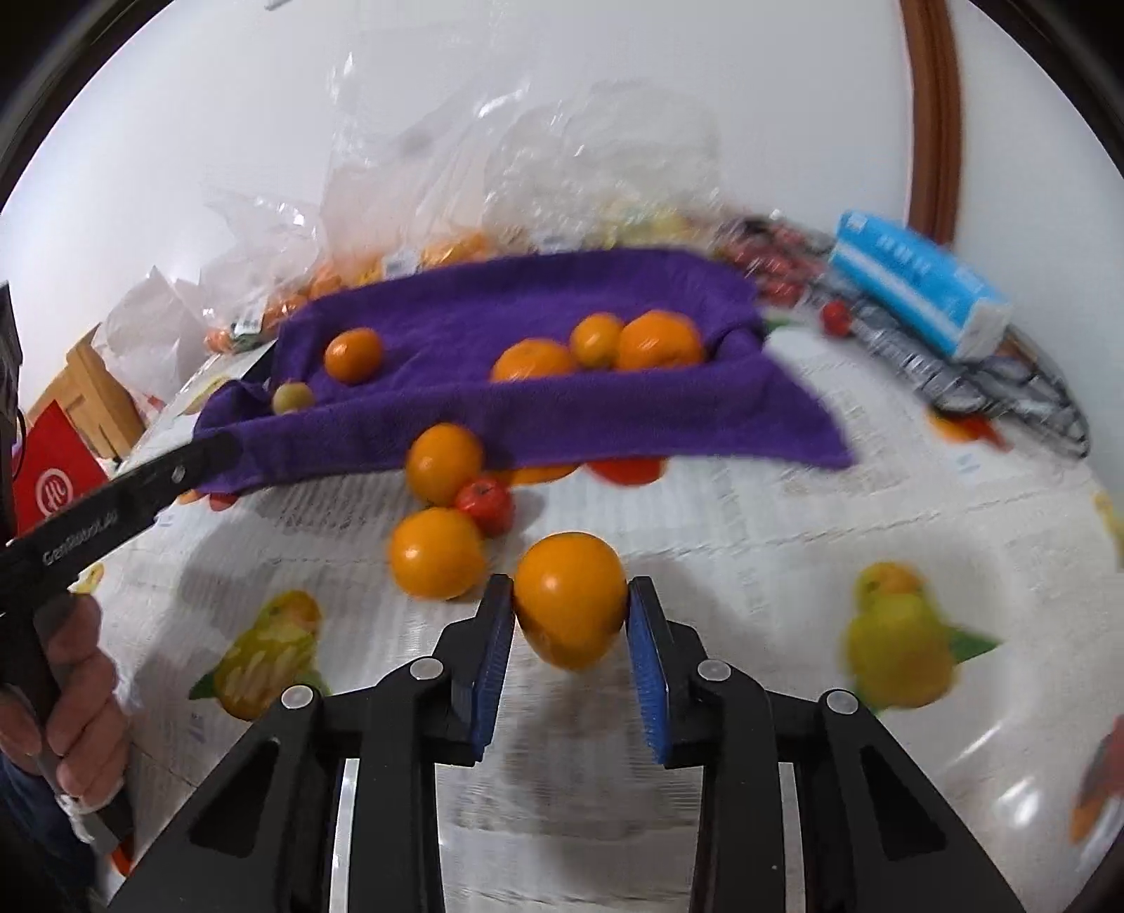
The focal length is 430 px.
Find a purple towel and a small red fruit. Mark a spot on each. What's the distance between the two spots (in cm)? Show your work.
Purple towel: at (492, 331), depth: about 29.4 cm
Small red fruit: at (484, 503), depth: about 16.0 cm
Gap in the image plane: about 11.7 cm
Depth gap = 29.4 - 16.0 = 13.4 cm
Straight-line distance = sqrt(gap in the image plane^2 + depth gap^2) = sqrt(11.7^2 + 13.4^2) = 17.8 cm
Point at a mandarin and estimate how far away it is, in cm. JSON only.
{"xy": [570, 608], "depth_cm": 10.5}
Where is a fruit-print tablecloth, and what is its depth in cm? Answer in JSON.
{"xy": [773, 532], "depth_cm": 15.6}
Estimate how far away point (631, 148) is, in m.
0.25
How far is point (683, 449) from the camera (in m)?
0.19
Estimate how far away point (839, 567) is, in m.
0.14
